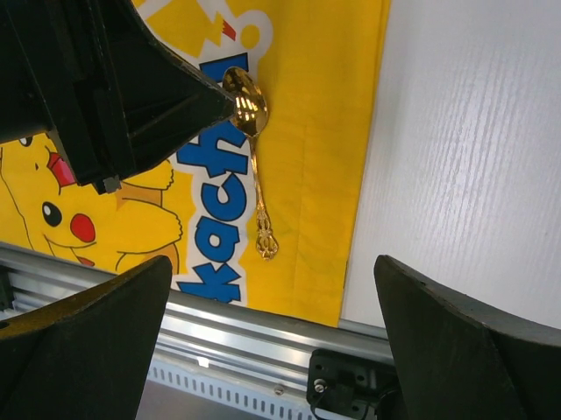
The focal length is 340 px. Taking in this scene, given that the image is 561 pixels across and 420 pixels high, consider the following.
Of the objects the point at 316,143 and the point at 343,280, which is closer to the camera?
the point at 316,143

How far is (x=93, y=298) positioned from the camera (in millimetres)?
92

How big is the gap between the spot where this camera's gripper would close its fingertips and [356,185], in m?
0.140

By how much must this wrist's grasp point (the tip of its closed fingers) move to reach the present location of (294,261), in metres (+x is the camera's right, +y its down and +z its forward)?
(0.017, 0.023, 0.159)

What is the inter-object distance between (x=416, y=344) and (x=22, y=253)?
0.488 metres

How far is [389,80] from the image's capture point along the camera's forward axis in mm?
236

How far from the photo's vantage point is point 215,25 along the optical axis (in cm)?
25.6

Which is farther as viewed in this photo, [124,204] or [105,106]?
[124,204]

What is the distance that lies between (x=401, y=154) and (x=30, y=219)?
41.0 centimetres

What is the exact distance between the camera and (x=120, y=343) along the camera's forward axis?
3.95 inches

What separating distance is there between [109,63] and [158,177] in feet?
0.652

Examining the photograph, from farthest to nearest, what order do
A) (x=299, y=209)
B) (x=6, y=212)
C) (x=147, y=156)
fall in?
(x=6, y=212), (x=299, y=209), (x=147, y=156)

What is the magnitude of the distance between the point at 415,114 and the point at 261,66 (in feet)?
0.385

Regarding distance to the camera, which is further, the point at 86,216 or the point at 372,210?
the point at 86,216

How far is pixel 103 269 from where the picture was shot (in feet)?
1.273

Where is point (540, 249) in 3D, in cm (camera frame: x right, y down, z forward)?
(18.8, 2.7, 24.6)

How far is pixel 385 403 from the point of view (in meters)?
0.301

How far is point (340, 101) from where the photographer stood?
0.248 metres

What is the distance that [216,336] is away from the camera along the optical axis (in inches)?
14.66

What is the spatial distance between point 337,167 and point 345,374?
20.5 cm

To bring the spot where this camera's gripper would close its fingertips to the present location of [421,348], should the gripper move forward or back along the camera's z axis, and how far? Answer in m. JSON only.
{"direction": "back", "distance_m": 0.047}

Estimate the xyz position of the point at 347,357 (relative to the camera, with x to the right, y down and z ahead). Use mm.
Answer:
(64, 139, 328)

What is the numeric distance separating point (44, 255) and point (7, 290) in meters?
0.098

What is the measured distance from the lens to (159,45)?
5.78 inches

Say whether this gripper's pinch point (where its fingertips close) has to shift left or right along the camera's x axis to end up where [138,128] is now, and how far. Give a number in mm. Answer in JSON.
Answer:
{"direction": "left", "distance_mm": 64}

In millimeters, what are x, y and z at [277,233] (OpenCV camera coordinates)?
(-3, 18, 303)

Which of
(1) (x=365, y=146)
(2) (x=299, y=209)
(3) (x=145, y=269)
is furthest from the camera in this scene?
(2) (x=299, y=209)
